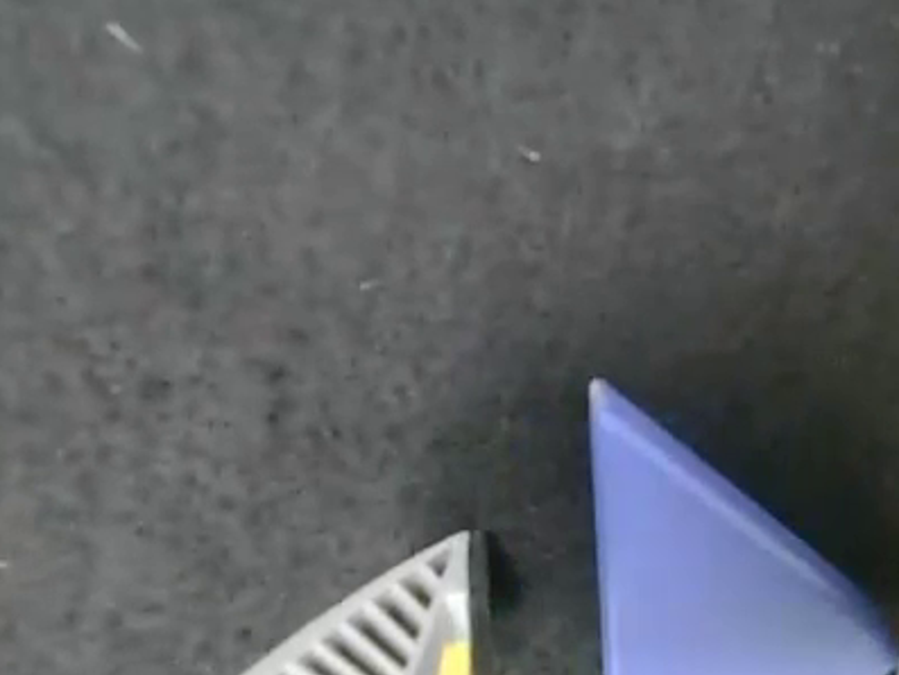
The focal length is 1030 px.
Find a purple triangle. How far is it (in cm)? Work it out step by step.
Pixel: (709, 660)
Opposite edges: (600, 633), (876, 618)
Span in the image = sqrt((876 - 600)^2 + (633 - 618)^2) = 276 px
Physical span ≈ 3.1 cm
Depth = focal length * physical span / span in the image = 1030 * 3.1 / 276 = 11.6 cm
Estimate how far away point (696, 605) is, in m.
0.114
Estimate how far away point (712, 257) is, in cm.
9.9
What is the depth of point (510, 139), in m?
0.095
